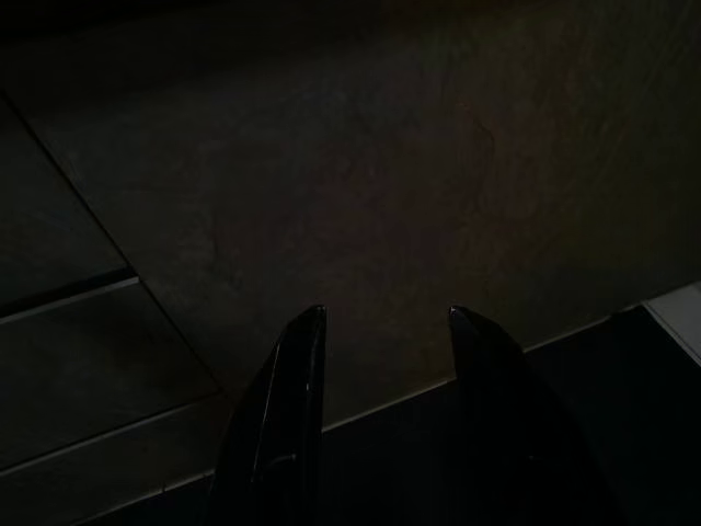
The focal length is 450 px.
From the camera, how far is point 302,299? 0.474 m.
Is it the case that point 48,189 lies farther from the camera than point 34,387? No.
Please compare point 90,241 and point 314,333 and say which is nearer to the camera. Point 314,333.
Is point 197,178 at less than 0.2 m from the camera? No.
